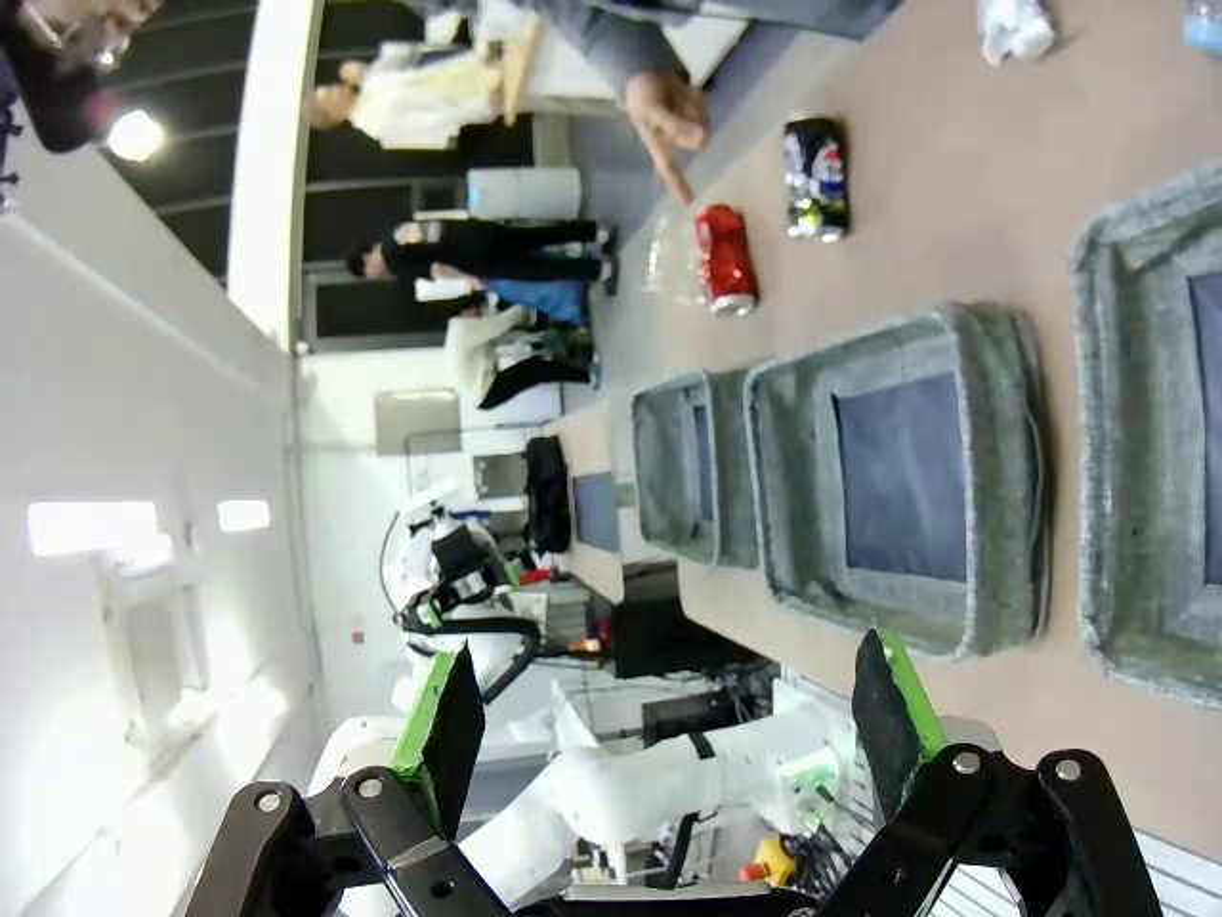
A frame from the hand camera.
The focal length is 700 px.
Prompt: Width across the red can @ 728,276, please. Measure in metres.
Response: roughly 0.056m

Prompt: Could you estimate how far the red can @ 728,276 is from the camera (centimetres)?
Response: roughly 76.2cm

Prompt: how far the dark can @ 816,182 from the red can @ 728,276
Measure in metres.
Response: roughly 0.204m

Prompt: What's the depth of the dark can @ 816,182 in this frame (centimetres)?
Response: roughly 56.7cm

